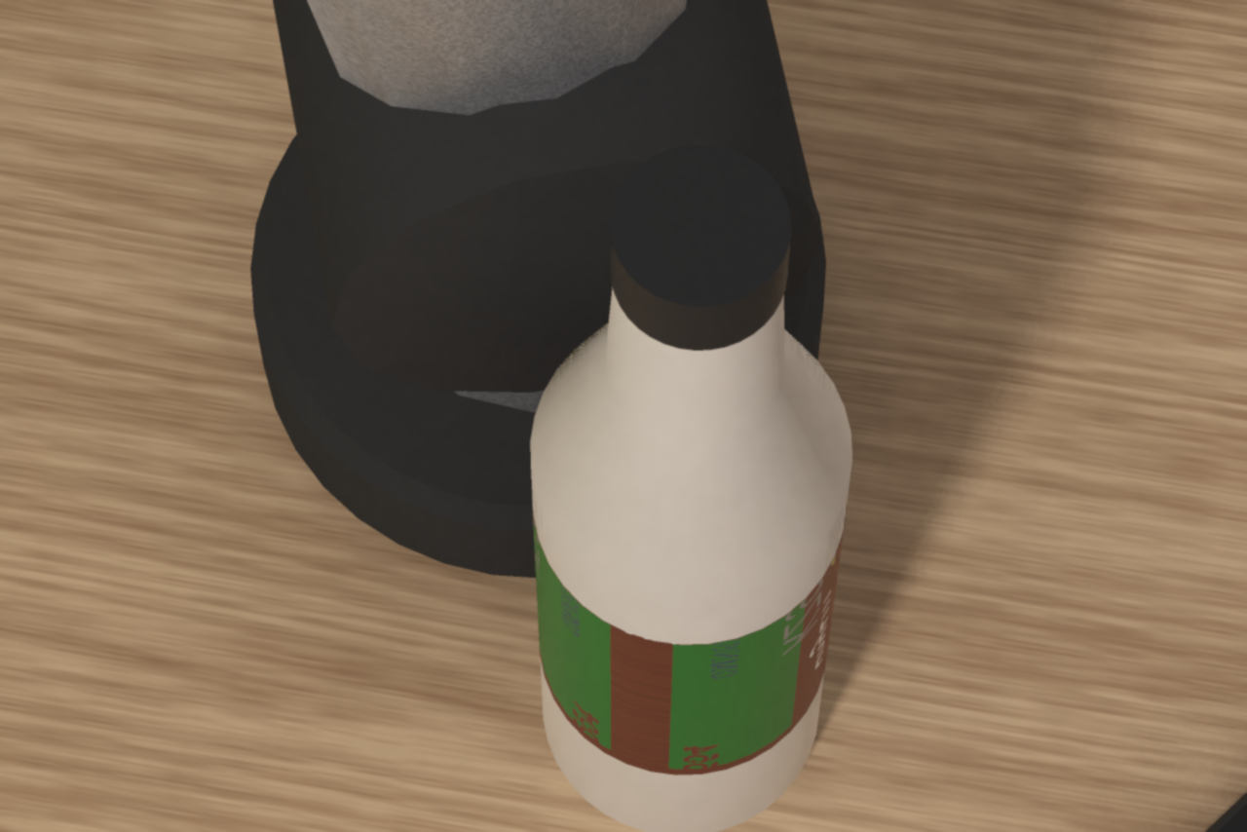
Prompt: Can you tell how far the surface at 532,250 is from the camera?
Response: 30.5 inches

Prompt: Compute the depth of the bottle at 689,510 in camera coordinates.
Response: 28.9 inches

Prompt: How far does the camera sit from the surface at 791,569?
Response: 29.7 inches

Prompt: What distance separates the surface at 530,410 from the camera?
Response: 34.6 inches

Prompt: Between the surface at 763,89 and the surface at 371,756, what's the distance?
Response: 7.5 inches

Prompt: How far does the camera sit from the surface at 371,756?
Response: 34.9 inches

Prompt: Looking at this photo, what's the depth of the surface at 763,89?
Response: 30.7 inches

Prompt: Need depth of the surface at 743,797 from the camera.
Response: 34.0 inches

